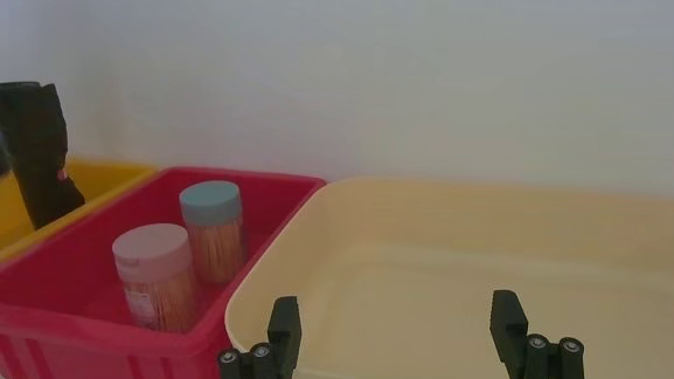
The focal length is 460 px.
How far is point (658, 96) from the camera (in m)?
0.374
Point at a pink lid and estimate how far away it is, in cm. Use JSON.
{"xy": [152, 253], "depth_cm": 30.3}
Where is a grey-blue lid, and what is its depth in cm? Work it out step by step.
Location: (212, 204)
Edge pixels: (182, 208), (239, 198)
Apparent size = √((239 − 182)² + (208 − 198)²) = 58 px
Real size ≈ 4.6 cm
Depth = focal length × real size ÷ apparent size = 460 × 4.6 ÷ 58 = 36.5 cm
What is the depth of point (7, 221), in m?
0.473
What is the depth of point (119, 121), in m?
0.509
